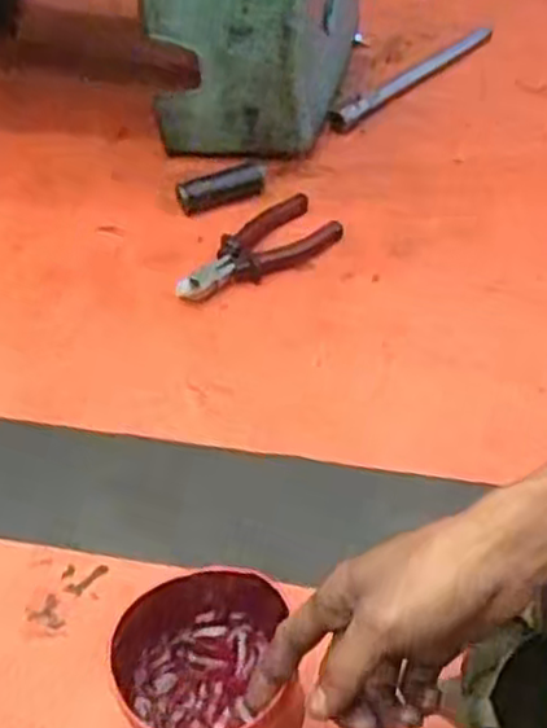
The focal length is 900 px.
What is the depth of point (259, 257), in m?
0.745
